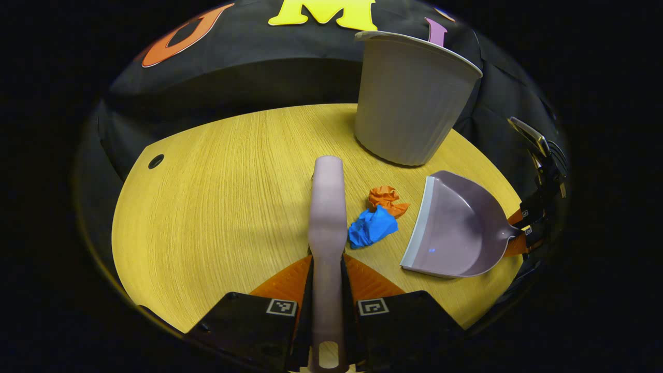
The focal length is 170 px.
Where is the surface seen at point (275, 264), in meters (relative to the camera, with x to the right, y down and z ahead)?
(-0.057, 0.089, 0.145)

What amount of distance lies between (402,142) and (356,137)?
0.11 metres

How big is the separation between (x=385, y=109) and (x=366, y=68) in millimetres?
83

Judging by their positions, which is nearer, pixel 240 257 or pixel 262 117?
pixel 240 257

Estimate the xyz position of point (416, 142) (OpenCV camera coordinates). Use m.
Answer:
(0.134, -0.082, 0.222)

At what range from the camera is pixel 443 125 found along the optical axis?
184 mm

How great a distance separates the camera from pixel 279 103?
374mm

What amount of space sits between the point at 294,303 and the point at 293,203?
0.466ft

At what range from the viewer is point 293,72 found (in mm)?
313

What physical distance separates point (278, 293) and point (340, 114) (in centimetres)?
41.3

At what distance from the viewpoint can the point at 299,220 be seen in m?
0.18

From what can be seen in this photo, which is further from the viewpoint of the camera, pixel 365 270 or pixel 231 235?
pixel 231 235

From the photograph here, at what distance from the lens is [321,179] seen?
156mm

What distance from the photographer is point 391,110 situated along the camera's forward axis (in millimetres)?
195

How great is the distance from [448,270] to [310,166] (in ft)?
0.88

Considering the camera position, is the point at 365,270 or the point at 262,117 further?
the point at 262,117

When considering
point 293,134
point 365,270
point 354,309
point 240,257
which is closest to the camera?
point 354,309

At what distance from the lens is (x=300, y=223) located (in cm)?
18.1

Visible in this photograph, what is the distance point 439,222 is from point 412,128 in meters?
0.16

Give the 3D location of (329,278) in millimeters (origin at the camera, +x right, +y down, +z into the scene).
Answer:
(-1, 75, 103)

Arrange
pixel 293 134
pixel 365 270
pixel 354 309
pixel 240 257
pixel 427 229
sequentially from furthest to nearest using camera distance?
pixel 293 134 > pixel 427 229 > pixel 240 257 > pixel 365 270 > pixel 354 309

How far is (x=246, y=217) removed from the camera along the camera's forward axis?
0.17m

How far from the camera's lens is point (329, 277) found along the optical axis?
104mm
